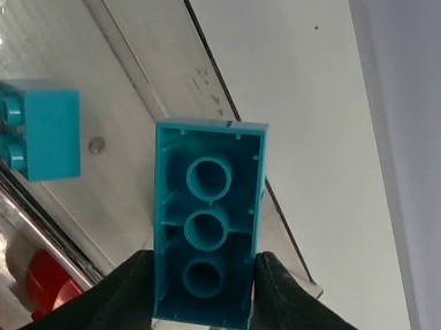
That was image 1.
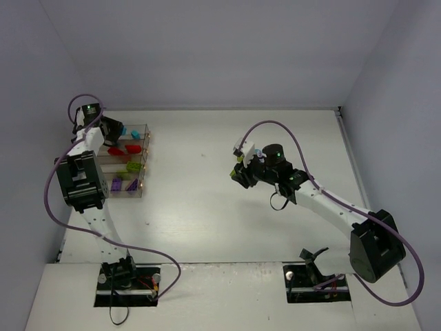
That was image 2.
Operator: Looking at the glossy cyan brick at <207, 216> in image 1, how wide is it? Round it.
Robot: 3 cm
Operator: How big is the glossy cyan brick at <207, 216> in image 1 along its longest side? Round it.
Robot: 6 cm
